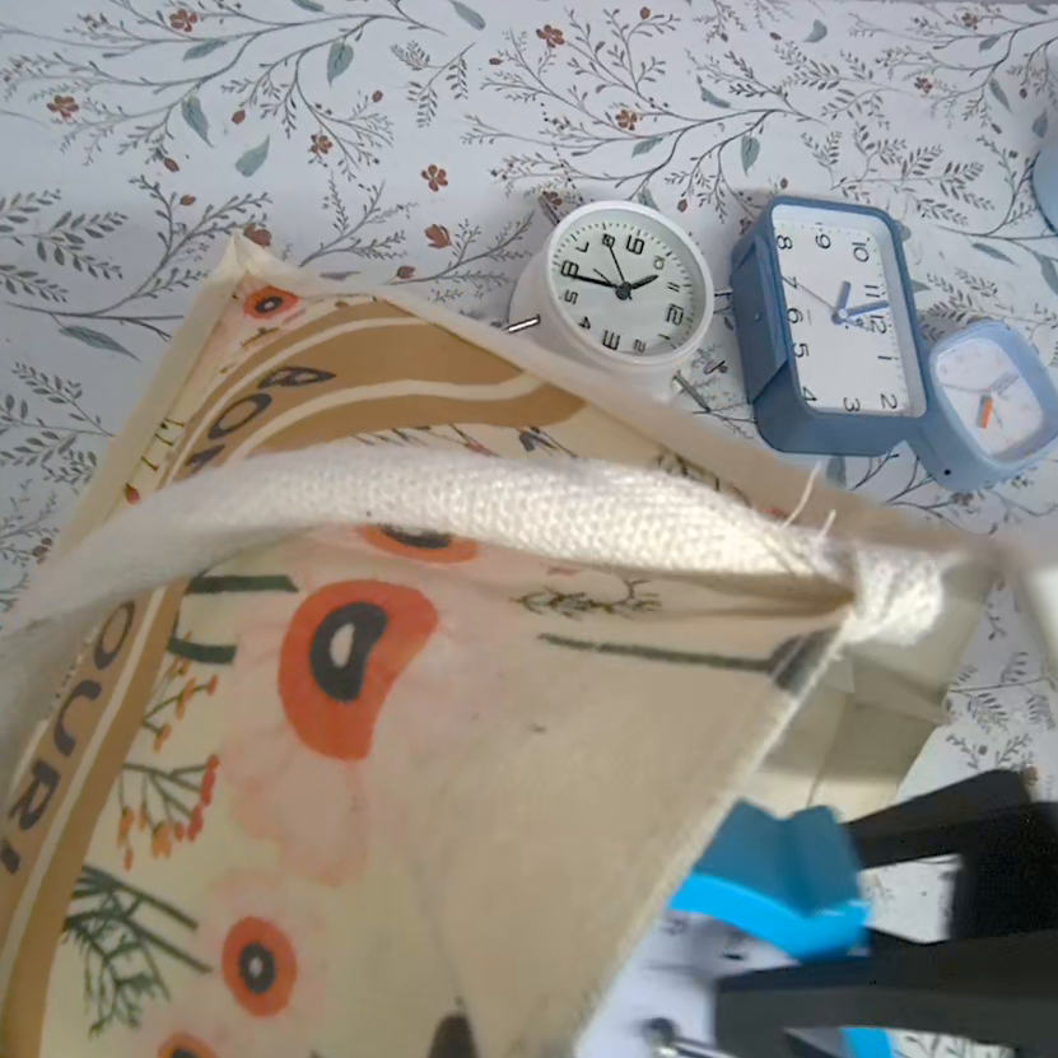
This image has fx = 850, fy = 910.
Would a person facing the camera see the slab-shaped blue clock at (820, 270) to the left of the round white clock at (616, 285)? yes
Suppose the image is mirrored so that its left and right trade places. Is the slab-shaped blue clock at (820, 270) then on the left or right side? left
